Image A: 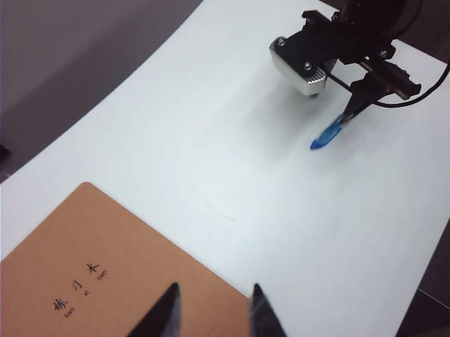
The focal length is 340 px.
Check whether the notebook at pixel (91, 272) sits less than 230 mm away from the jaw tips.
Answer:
No.
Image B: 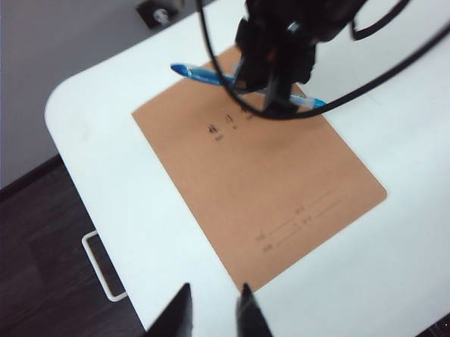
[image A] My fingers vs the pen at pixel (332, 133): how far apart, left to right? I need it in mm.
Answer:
Right: 112 mm.
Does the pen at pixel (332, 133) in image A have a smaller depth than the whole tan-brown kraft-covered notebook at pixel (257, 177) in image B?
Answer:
No.
